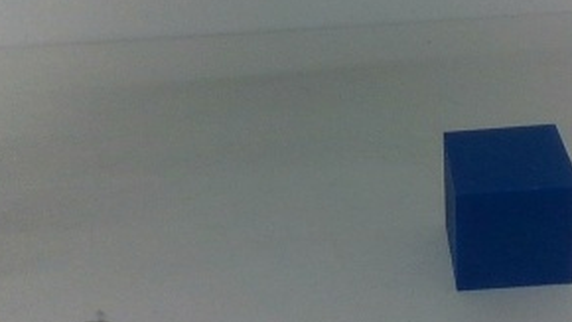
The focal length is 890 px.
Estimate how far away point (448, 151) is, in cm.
38.4
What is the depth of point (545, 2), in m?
0.624
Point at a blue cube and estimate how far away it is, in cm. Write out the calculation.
Pixel: (513, 202)
Opposite edges: (507, 127), (518, 286)
Span in pixels = √((518 - 507)² + (286 - 127)²) = 159 px
Physical span ≈ 6.9 cm
Distance = focal length · physical span / span in pixels = 890 · 6.9 / 159 = 38.6 cm
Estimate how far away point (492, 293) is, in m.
0.381
